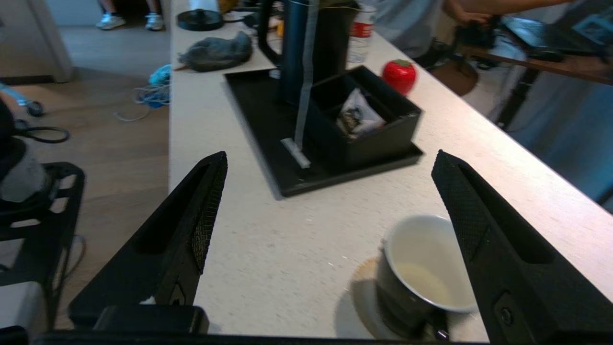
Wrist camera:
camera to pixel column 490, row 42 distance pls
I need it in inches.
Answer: Maybe 45.0 inches.
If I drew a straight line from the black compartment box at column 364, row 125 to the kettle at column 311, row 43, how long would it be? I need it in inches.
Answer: 7.3 inches or so.
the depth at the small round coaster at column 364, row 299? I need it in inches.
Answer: Maybe 12.9 inches.
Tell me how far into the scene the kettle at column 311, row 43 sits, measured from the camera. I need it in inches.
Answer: About 20.5 inches from the camera.
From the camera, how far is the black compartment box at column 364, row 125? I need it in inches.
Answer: Around 17.2 inches.
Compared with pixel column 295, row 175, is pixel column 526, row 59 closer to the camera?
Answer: no
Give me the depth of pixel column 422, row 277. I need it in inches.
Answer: About 11.2 inches.
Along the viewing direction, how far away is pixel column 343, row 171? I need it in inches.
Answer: About 18.1 inches.
